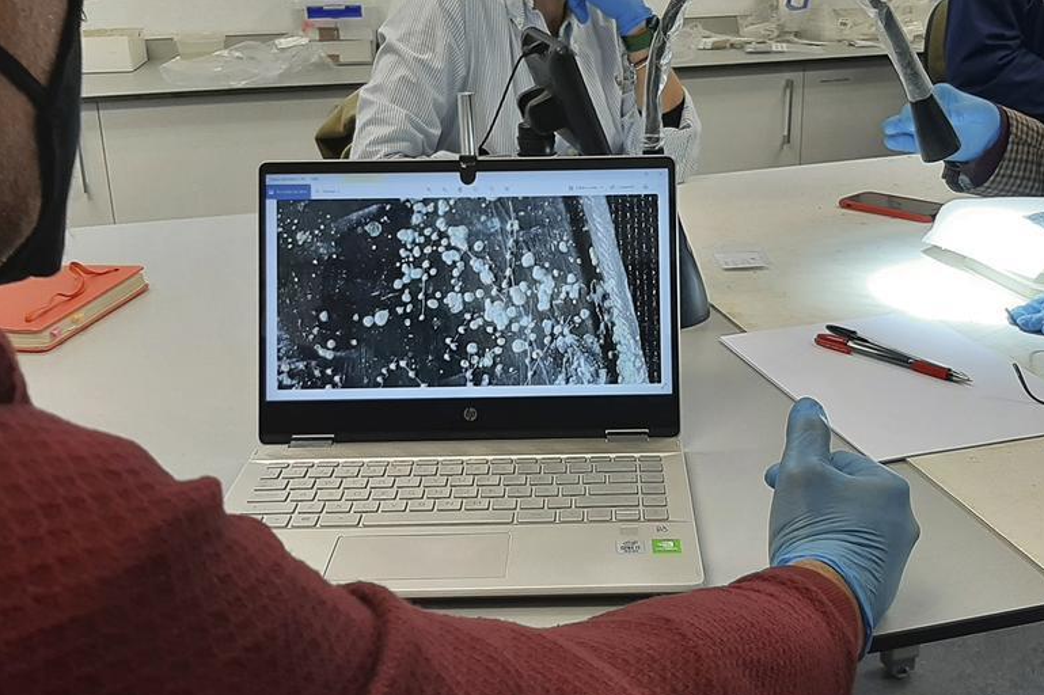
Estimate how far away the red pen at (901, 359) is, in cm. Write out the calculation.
Edges: (813, 337), (969, 379)
Physical size across the line of sight ≈ 18.1 cm
Size in the image = sqrt((969 - 813)^2 + (379 - 337)^2) = 162 px
Focal length ≈ 1080 px
Distance = focal length * physical size / size in the image = 1080 * 18.1 / 162 = 120.7 cm
